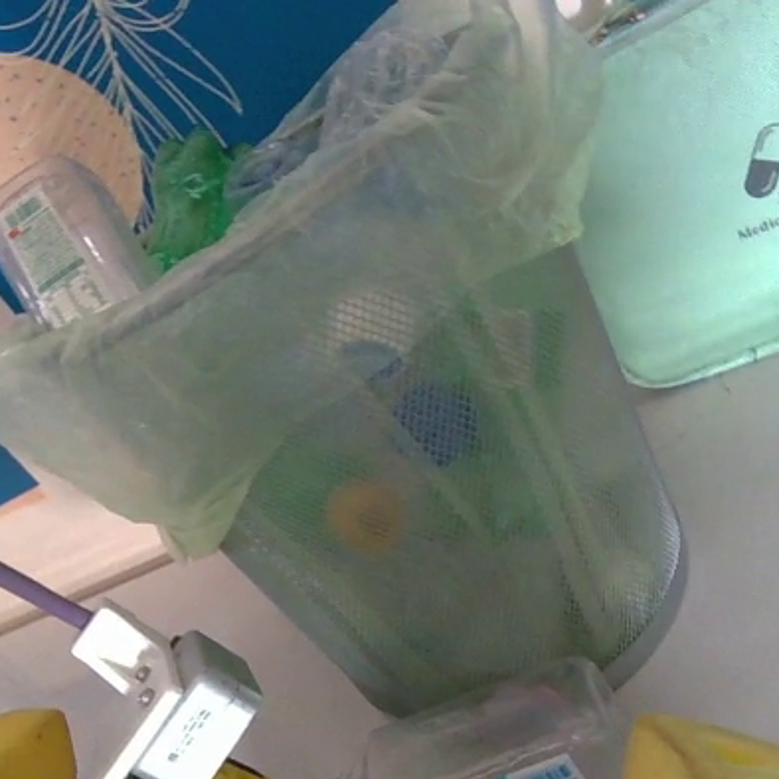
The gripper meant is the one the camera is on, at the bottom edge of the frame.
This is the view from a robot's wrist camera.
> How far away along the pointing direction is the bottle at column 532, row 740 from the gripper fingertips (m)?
around 0.171m
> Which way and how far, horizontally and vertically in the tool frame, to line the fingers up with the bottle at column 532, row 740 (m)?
0.078m right and 0.172m down
